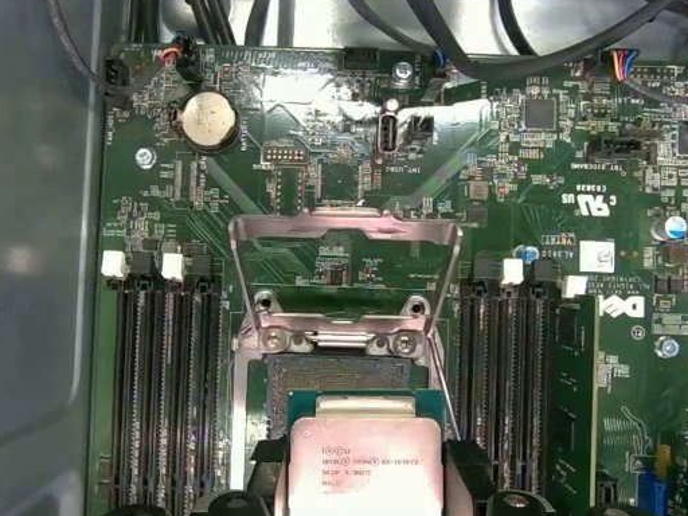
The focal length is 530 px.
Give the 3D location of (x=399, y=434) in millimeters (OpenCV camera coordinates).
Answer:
(15, 48, 146)

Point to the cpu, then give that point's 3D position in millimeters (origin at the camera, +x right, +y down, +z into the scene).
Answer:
[364, 485], at (6, 62, 144)

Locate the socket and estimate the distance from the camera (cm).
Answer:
(335, 370), 19.3 cm

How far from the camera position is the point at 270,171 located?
0.198 meters

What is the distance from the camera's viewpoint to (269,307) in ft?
0.639

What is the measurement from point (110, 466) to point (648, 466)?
7.77 inches

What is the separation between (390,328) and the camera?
0.626 ft

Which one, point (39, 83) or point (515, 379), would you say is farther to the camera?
point (515, 379)

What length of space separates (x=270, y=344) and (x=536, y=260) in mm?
97

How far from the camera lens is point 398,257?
0.198 meters

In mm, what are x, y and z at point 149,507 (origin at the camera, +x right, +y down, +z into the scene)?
(-38, 49, 104)

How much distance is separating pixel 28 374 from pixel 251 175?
9.8 cm

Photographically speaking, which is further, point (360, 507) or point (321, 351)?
point (321, 351)

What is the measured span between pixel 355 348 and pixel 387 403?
0.137ft

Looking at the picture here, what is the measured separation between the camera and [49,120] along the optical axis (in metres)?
0.164

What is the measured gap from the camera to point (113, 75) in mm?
190

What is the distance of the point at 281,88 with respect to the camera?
0.199 metres

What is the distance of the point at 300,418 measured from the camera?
0.478 ft

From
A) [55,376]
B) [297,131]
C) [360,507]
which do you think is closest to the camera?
[360,507]
